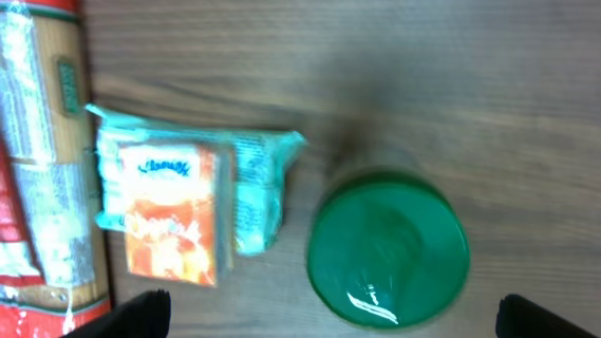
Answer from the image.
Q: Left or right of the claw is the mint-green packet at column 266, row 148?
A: Left
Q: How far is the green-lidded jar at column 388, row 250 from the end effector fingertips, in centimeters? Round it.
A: 4 cm
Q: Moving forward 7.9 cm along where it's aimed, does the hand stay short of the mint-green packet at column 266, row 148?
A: Yep
